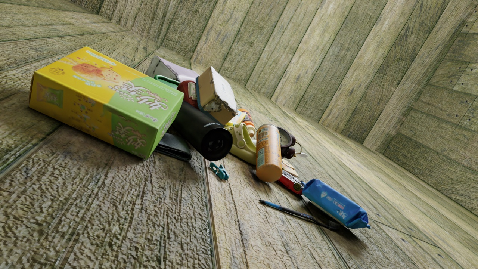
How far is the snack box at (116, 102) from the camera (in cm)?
60.3
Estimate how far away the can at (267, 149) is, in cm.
80.0
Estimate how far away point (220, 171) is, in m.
0.67
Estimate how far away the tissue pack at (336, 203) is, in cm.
73.2
